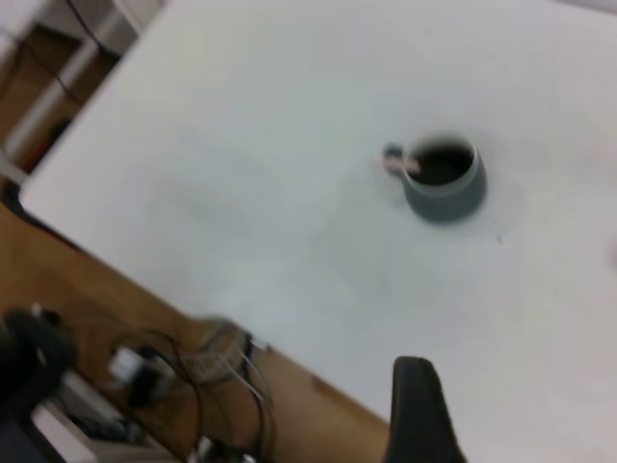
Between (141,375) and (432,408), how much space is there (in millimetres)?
1591

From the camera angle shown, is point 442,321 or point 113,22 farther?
point 113,22

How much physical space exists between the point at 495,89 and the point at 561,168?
135mm

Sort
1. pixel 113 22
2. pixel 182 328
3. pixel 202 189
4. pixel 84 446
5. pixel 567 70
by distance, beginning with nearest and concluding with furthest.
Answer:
1. pixel 567 70
2. pixel 202 189
3. pixel 84 446
4. pixel 182 328
5. pixel 113 22

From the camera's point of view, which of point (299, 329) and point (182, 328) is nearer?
point (299, 329)

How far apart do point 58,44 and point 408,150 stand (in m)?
2.084

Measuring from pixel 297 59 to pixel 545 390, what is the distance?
0.546 m

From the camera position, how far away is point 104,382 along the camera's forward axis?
170.1 cm

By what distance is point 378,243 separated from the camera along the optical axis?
27.59 inches

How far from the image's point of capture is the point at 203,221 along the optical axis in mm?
789

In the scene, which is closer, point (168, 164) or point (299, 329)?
point (299, 329)

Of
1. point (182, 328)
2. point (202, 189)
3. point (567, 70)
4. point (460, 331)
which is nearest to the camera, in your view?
point (460, 331)

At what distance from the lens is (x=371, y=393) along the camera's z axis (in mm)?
634

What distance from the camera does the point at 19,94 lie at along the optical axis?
89.83 inches

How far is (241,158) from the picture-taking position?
81.2 centimetres

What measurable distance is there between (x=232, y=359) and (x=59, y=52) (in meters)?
1.474

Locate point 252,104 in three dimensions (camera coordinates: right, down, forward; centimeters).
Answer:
(-7.5, -19.0, 84.3)

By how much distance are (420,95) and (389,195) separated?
0.145 m

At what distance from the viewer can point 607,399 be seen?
56.7 centimetres

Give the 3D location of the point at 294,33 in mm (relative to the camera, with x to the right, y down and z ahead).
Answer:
(-14, -301, 870)

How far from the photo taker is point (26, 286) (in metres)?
1.924

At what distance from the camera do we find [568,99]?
2.295 feet

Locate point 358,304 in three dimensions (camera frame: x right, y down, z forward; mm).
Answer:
(63, 78, 678)
